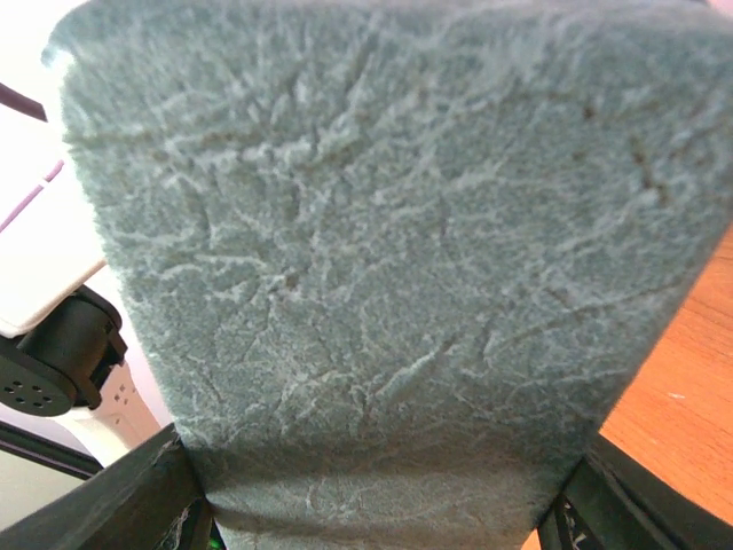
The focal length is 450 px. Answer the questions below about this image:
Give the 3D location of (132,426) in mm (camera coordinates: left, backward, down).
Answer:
(224, -426, 147)

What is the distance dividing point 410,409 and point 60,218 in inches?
11.27

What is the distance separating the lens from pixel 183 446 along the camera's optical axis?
74mm

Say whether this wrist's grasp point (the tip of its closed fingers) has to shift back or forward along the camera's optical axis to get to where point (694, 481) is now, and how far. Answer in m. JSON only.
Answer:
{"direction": "forward", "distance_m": 0.176}

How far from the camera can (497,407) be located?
0.220 feet

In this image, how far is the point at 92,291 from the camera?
0.387 metres

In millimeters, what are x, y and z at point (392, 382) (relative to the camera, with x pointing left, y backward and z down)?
(-4, -64, 16)

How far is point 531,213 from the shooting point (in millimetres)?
50

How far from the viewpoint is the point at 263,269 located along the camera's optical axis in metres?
0.054

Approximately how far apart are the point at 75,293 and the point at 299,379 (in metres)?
0.387

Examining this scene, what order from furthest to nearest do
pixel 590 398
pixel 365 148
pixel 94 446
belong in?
pixel 94 446 → pixel 590 398 → pixel 365 148

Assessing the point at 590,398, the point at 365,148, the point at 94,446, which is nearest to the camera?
the point at 365,148

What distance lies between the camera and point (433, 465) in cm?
7.5

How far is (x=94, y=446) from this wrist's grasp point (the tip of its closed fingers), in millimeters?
437

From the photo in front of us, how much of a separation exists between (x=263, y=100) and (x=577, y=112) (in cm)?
3.1

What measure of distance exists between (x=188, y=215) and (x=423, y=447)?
0.050m

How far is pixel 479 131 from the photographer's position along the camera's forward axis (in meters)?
0.046

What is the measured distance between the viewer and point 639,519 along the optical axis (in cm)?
5.7

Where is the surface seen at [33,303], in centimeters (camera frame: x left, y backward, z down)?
(23.0, -30.7, 2.1)

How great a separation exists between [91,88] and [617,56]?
1.99 inches

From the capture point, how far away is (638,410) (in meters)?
0.319

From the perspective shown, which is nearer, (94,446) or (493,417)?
(493,417)

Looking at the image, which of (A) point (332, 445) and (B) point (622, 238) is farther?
(A) point (332, 445)

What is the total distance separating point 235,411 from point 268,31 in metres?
0.053

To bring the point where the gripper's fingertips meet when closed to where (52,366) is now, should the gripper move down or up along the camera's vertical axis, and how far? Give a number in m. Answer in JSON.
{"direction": "down", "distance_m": 0.038}

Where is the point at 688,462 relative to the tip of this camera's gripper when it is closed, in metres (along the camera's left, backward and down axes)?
(-0.202, -0.184, 0.087)

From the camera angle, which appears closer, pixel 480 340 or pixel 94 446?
pixel 480 340
